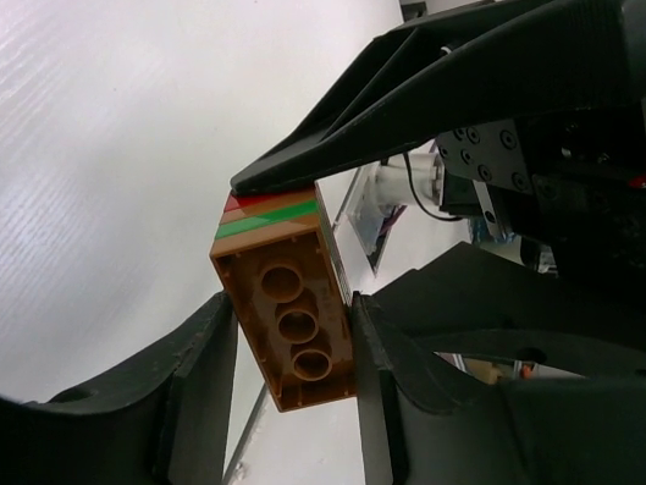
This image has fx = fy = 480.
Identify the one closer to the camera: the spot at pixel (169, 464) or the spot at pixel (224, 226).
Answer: the spot at pixel (169, 464)
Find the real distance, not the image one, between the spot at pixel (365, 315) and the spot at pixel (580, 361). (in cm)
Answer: around 7.3cm
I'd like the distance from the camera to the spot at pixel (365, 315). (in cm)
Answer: around 12.1cm
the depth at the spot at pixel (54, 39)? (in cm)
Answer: around 24.3cm
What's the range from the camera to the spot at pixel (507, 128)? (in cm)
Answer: around 14.8cm
